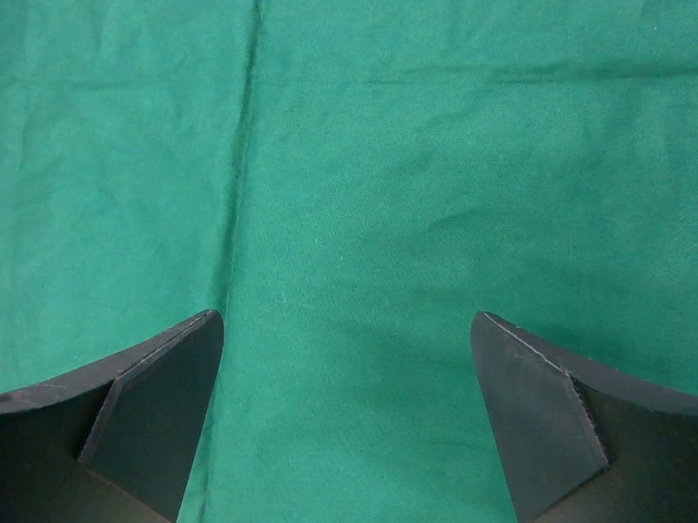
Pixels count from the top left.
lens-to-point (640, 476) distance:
0.061m.
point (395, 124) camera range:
0.223m.
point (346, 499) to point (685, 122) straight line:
0.246m.
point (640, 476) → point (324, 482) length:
0.206m.
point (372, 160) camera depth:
0.226m.
